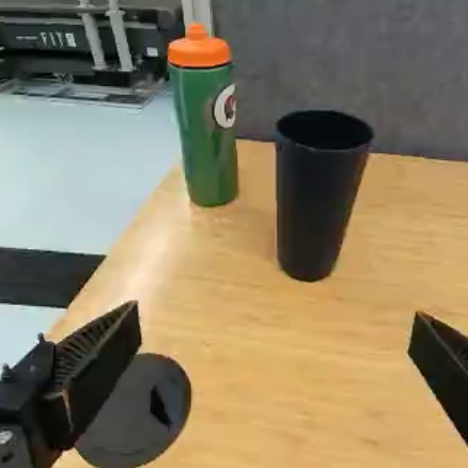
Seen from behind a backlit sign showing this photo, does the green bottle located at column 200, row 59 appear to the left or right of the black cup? right
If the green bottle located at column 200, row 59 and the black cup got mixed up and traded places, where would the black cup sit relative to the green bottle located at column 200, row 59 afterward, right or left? left
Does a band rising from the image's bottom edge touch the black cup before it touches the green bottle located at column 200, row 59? yes
